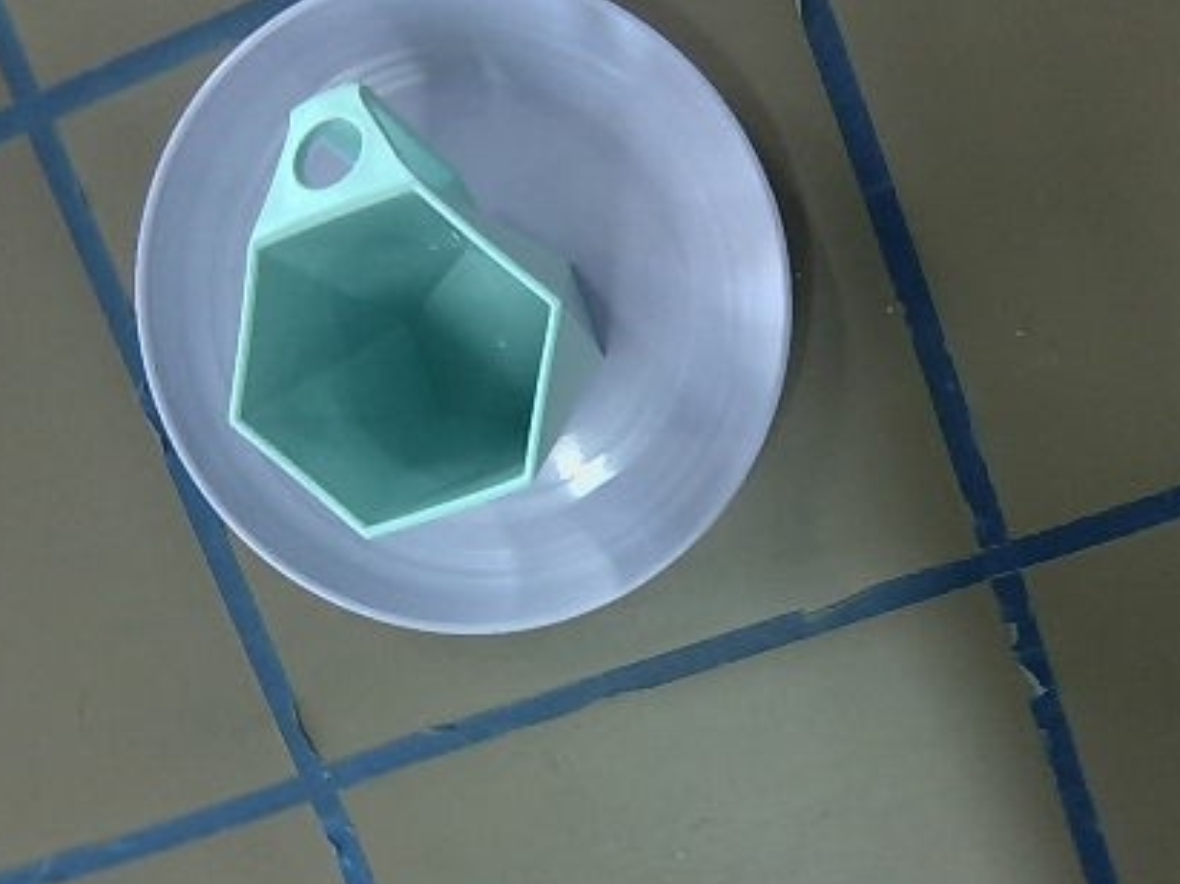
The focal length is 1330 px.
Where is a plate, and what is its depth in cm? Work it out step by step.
Position in the image: (584, 130)
Edges: (226, 60), (699, 533)
Apparent size = sqrt((699 - 226)**2 + (533 - 60)**2) = 669 px
Real size ~ 20.6 cm
Distance from the camera = focal length * real size / apparent size = 1330 * 20.6 / 669 = 41.0 cm
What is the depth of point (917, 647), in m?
0.435
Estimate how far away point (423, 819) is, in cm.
46.4
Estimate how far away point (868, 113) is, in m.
0.406
